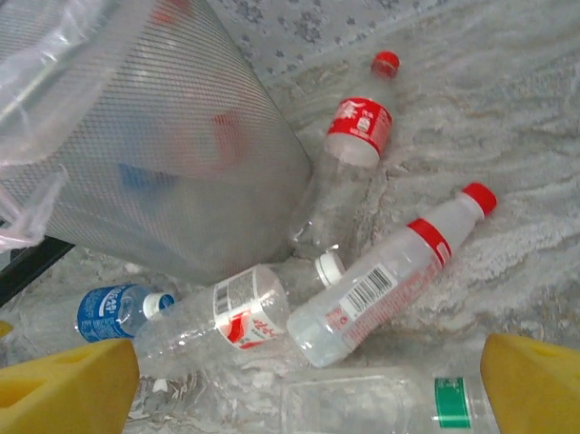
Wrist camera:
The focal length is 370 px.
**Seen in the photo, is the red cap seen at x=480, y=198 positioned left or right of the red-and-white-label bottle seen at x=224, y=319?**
right

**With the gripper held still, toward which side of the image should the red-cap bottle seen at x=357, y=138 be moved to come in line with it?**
left

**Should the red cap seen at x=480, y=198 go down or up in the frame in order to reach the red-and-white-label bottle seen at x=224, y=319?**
down

